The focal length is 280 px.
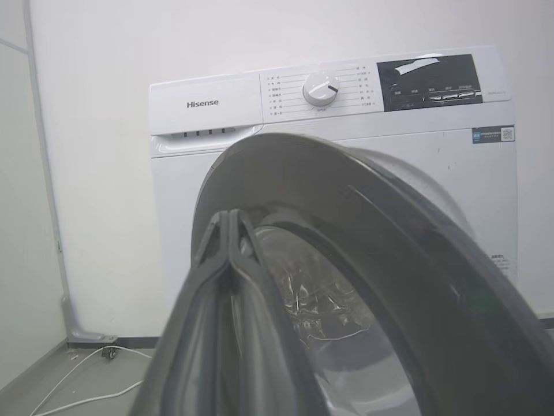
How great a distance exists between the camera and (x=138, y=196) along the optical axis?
3.511 feet

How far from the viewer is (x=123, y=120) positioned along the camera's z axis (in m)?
1.030

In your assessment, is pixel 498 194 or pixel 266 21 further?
pixel 266 21

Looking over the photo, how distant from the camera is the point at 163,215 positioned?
0.481 metres

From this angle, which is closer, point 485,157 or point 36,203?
point 485,157

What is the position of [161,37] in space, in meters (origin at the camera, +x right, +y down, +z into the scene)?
(-0.431, -0.643, 0.993)

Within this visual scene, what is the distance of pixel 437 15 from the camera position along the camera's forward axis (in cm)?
101.1

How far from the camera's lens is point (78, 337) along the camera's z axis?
43.65 inches

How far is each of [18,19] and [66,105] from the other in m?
0.358

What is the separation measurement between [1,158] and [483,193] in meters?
1.330

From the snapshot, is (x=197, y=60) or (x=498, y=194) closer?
(x=498, y=194)

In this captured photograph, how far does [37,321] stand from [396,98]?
1350 millimetres

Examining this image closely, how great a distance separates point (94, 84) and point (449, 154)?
119.1cm

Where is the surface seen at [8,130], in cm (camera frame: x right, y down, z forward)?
(-95.2, -27.6, 86.8)

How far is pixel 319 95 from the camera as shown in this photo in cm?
46.1

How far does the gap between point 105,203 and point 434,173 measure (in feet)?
3.662

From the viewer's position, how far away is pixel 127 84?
101.2cm

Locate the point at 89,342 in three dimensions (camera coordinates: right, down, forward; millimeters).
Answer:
(-798, 579, 1117)

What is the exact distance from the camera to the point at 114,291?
1.125 metres

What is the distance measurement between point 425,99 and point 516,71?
0.876m

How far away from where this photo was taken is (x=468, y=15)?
1012 mm
